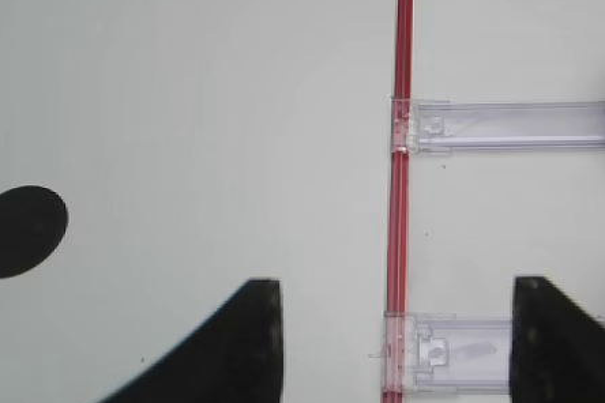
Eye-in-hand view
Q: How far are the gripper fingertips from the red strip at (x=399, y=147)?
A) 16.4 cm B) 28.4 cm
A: B) 28.4 cm
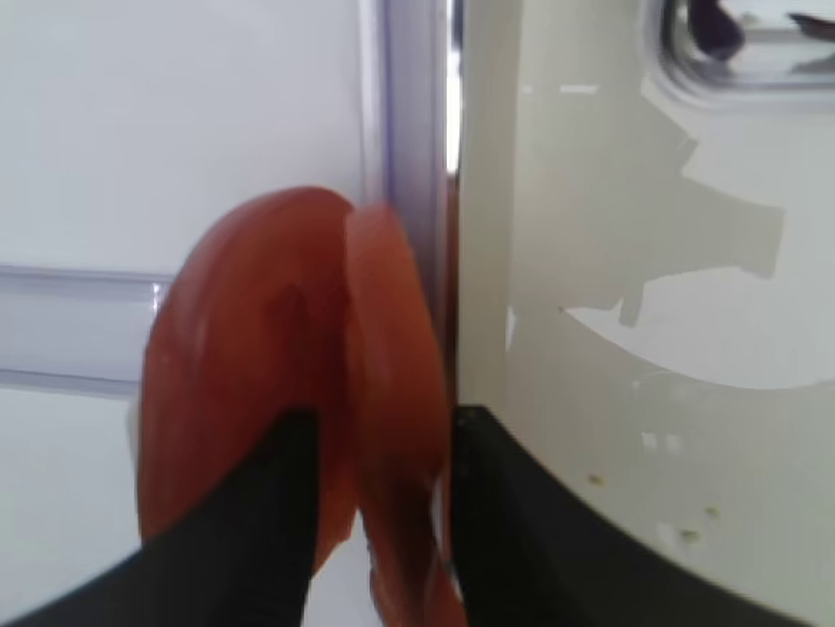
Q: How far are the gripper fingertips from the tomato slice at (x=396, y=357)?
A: 2.8 cm.
